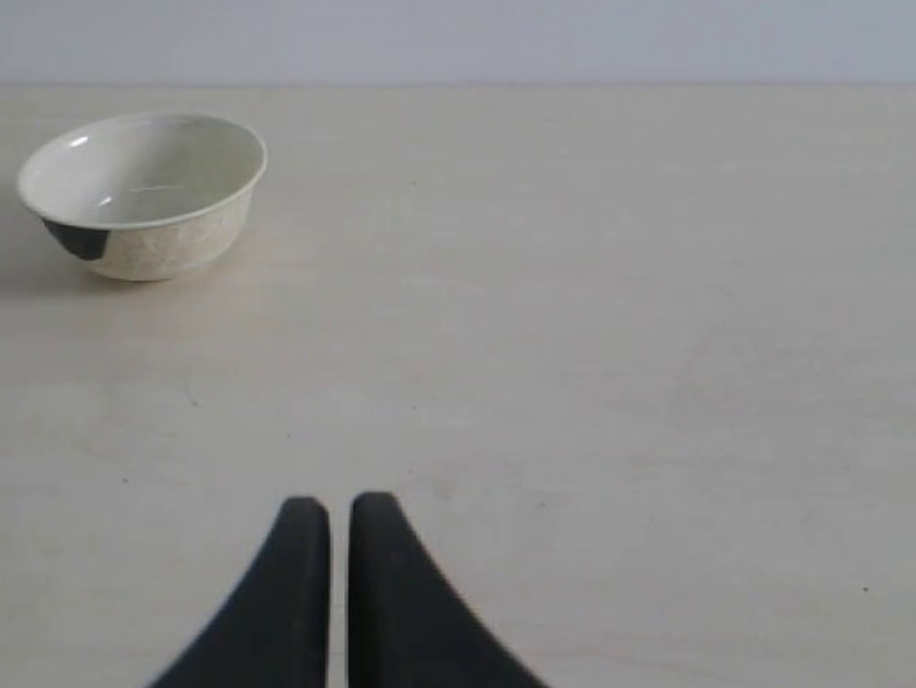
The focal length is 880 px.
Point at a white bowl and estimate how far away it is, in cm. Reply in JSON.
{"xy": [143, 197], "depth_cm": 50.2}
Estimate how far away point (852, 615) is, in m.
0.292
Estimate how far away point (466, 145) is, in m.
0.574
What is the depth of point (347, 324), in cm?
42.8
